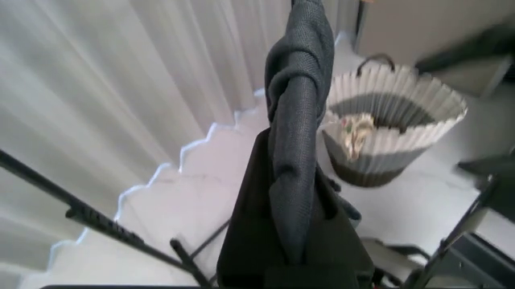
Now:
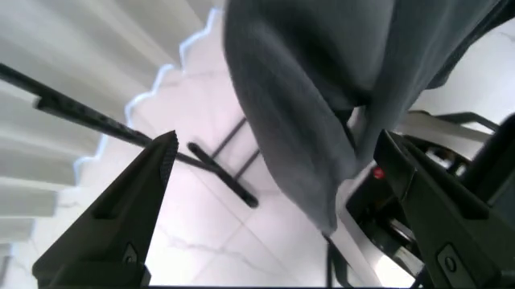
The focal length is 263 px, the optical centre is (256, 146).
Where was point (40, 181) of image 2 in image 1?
[13, 263]
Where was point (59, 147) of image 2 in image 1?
[46, 229]
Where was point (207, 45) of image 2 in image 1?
[205, 151]
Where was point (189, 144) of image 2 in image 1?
[172, 242]
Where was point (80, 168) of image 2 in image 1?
[57, 251]
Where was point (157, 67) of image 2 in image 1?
[157, 165]
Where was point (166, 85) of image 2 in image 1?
[162, 181]
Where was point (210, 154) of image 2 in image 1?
[190, 253]
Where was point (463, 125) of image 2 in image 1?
[410, 257]
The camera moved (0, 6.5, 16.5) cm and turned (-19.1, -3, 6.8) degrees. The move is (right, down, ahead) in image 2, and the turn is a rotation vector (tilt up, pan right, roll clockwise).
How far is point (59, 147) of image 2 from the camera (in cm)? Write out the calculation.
In image 1: (46, 229)
Lens distortion: small
Corrected for the turn = (46, 229) rotated by (19.1, 3, -6.8) degrees = (84, 159)
Disparity in x = 84 - 59 = 25 px
Pixels from centre = 84 - 256 = -172 px
Depth = (focal length * move right - pixels from centre * move ahead) / disparity = (263 * 0 - (-172) * 16.5) / 25 = (0 - (-2838)) / 25 = 2838 / 25 = 113.5 cm
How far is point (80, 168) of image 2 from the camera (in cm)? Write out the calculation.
In image 1: (57, 251)
Lens distortion: small
Corrected for the turn = (57, 251) rotated by (19.1, 3, -6.8) degrees = (100, 176)
Disparity in x = 100 - 80 = 20 px
Pixels from centre = 100 - 256 = -156 px
Depth = (focal length * move right - pixels from centre * move ahead) / disparity = (263 * 0 - (-156) * 16.5) / 20 = (0 - (-2574)) / 20 = 2574 / 20 = 128.7 cm
